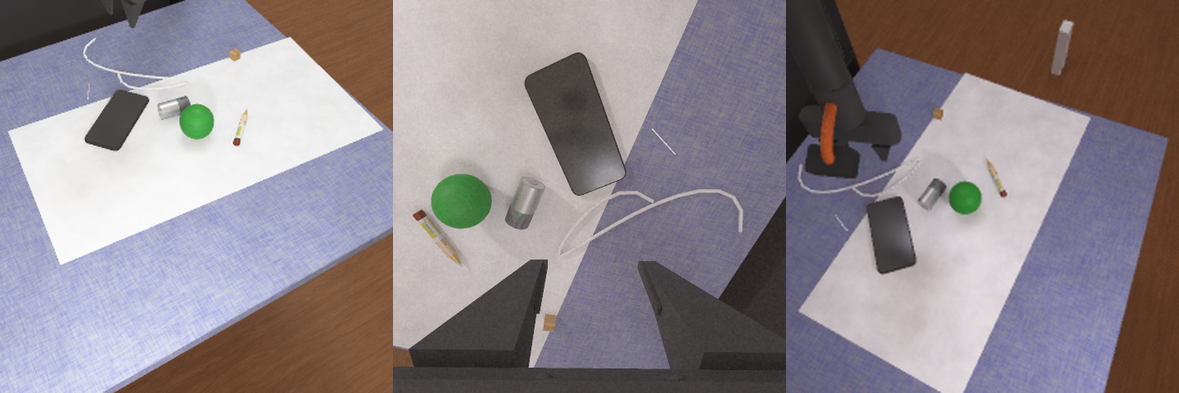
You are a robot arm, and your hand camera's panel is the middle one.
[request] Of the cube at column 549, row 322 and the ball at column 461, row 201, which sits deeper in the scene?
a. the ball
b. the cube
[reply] b. the cube
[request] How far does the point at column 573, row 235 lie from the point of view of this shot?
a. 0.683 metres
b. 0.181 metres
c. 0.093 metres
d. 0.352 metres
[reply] d. 0.352 metres
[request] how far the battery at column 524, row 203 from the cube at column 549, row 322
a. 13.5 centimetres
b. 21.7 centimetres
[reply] b. 21.7 centimetres
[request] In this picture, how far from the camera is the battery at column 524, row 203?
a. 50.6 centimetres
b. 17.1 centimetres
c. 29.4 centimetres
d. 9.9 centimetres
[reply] c. 29.4 centimetres
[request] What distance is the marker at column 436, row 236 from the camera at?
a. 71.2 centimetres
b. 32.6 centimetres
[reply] b. 32.6 centimetres
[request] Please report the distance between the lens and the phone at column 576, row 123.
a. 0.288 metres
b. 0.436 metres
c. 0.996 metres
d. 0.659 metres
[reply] a. 0.288 metres
